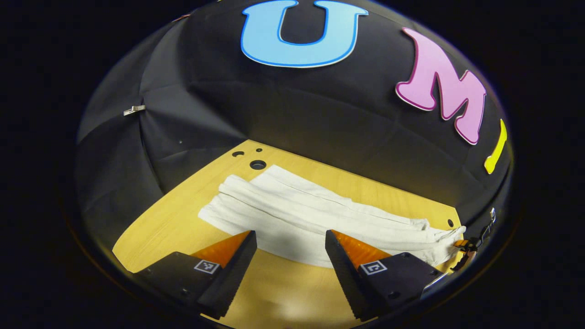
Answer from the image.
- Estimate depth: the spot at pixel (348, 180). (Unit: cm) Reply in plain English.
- The spot at pixel (348, 180) lies at roughly 46.8 cm from the camera.
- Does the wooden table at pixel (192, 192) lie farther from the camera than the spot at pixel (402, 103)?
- Yes.
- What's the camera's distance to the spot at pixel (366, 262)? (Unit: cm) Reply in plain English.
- The spot at pixel (366, 262) is at a depth of 7.0 cm.
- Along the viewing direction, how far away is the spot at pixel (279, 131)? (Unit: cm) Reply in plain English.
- The distance from the camera to the spot at pixel (279, 131) is 48.2 cm.
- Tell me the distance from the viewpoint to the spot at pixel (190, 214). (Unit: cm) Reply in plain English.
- In this image, the depth of the spot at pixel (190, 214) is roughly 26.2 cm.
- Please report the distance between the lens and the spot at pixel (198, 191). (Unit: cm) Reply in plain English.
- Relative to the camera, the spot at pixel (198, 191) sits at a depth of 32.5 cm.
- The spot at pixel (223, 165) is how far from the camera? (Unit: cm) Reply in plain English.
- Relative to the camera, the spot at pixel (223, 165) sits at a depth of 44.2 cm.
